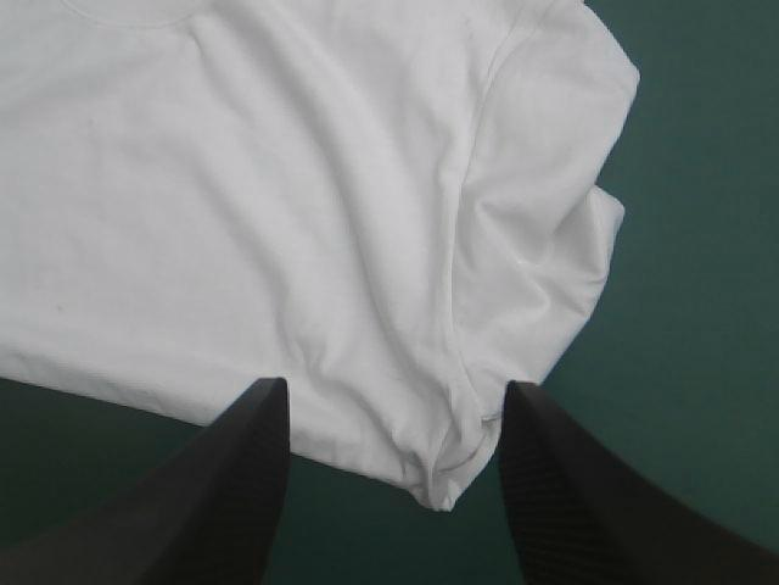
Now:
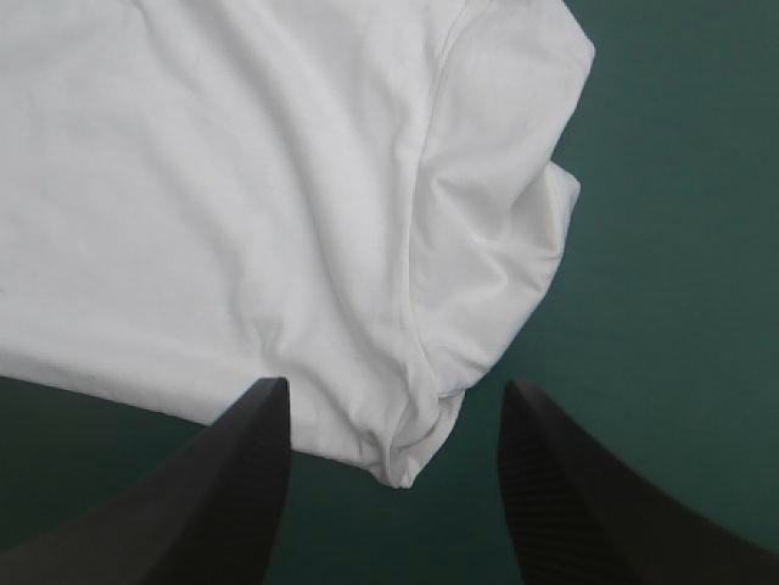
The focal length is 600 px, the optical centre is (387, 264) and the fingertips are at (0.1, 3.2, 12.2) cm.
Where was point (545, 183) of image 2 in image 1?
[589, 207]
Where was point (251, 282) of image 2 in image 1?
[296, 301]
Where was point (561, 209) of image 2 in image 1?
[606, 232]
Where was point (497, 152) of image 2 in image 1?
[540, 177]
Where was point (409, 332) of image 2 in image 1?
[452, 353]
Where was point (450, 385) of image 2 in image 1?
[493, 408]
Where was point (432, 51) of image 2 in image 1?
[476, 79]
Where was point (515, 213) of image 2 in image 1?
[558, 237]
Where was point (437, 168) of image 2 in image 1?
[480, 192]
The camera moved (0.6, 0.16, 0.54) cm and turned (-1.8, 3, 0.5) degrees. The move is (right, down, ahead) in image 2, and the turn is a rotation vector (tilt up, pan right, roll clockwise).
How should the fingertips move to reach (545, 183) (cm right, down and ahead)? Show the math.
Same point in image 1: (589, 207)
Lens distortion: small, but the shift is too small to rely on once the turn is undone
Depth by eye ~ 29.5 cm
Right of the camera = (x - centre x) * depth / focal length = (545 - 387) * 29.5 / 600 = 7.8 cm
Down from the camera = (y - centre y) * depth / focal length = (183 - 264) * 29.5 / 600 = -4.0 cm
From the fingertips = (right, down, depth) - fingertips = (7.8, -4.0, 29.5) - (0.1, 3.2, 12.2) = (7.7, -7.2, 17.3) cm
Would closing now pinch that exact spot? no
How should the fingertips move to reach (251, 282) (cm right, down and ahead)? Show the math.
Same point in image 1: (296, 301)
Lens distortion: small
Corrected for the turn = (296, 301) rotated by (1.8, -3, -0.5) degrees = (264, 283)
Parallax in x = 264 - 251 = 13 px
Pixels from centre = 264 - 387 = -123 px
Depth = (focal length * move right - pixels from centre * move ahead) / parallax = (600 * 0.6 - (-123) * 0.54) / 13 = (360 - (-66.42)) / 13 = 426.42 / 13 = 32.8 cm
Right of the camera = (x - centre x) * depth / focal length = (251 - 387) * 32.8 / 600 = -7.4 cm
Down from the camera = (y - centre y) * depth / focal length = (282 - 264) * 32.8 / 600 = 1.0 cm
From the fingertips = (right, down, depth) - fingertips = (-7.4, 1.0, 32.8) - (0.1, 3.2, 12.2) = (-7.5, -2.2, 20.6) cm
Would closing now pinch that exact spot? no
